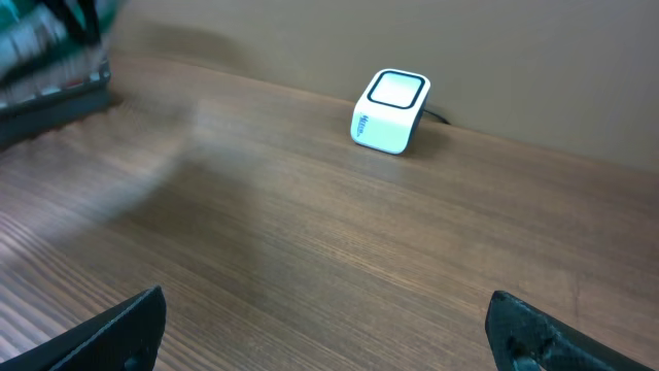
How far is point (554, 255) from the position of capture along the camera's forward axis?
1.145ft

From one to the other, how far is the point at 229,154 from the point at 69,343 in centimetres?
42.9

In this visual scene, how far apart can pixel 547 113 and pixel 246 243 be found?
0.500m

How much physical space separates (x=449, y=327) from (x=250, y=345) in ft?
0.525

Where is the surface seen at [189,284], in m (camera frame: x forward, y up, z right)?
(0.292, -0.089, -0.120)

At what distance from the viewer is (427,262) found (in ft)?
1.083

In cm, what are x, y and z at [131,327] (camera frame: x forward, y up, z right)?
(7.9, -3.4, -4.6)

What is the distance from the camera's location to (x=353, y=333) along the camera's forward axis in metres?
0.264

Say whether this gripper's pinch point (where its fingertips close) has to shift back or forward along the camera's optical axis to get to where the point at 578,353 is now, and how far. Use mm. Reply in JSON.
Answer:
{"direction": "back", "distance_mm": 33}

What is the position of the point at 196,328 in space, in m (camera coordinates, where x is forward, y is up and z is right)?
(0.260, -0.113, -0.102)

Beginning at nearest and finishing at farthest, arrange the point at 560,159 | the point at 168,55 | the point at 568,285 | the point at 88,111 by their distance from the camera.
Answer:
1. the point at 568,285
2. the point at 560,159
3. the point at 88,111
4. the point at 168,55

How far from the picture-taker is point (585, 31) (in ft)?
1.488

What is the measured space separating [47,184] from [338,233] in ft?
1.155

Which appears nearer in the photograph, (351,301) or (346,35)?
(351,301)

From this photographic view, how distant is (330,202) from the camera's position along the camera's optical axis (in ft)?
1.306

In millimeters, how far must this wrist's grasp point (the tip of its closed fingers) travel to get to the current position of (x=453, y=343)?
215

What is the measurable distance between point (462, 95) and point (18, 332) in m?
0.622

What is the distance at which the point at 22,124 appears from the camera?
489 millimetres

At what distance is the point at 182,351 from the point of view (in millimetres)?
244

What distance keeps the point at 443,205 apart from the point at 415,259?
0.341 feet

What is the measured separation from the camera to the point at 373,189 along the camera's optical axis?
16.73 inches

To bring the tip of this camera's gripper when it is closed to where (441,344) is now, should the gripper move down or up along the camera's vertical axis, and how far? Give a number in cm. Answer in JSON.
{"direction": "down", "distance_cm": 9.1}

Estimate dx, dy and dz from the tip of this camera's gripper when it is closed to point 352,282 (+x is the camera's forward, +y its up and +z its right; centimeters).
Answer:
(21.0, -5.5, 2.4)

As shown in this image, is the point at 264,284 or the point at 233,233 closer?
the point at 264,284

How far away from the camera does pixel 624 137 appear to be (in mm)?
495

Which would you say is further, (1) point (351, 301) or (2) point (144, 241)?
(2) point (144, 241)

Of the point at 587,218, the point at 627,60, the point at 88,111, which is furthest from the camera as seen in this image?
the point at 88,111
